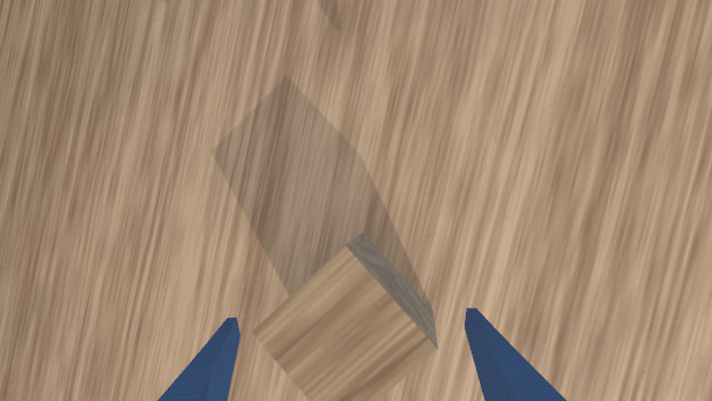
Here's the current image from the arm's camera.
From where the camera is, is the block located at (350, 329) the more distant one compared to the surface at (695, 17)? nope
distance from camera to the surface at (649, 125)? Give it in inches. 7.3 in
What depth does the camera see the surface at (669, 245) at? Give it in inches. 7.3 in
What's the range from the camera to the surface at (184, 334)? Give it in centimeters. 22.1 cm
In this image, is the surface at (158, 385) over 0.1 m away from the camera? yep
